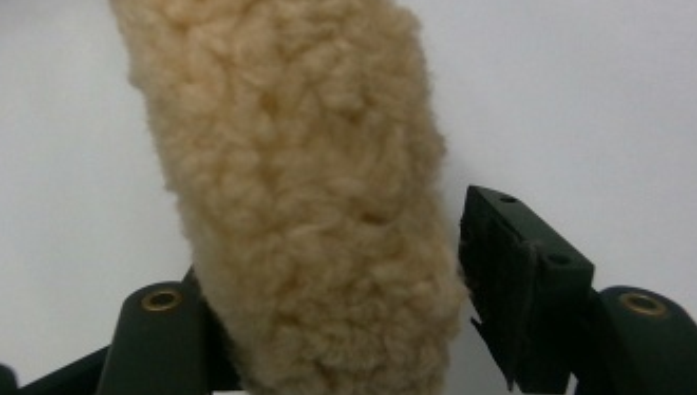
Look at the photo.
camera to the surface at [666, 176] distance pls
17.9 cm.

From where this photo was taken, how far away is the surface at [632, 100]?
19.6 cm.

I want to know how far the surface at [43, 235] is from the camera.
16.2 cm.

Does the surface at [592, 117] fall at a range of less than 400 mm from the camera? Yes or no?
Yes.

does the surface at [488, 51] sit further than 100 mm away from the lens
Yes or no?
Yes.

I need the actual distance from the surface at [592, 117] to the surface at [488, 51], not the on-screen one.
5.2 cm.

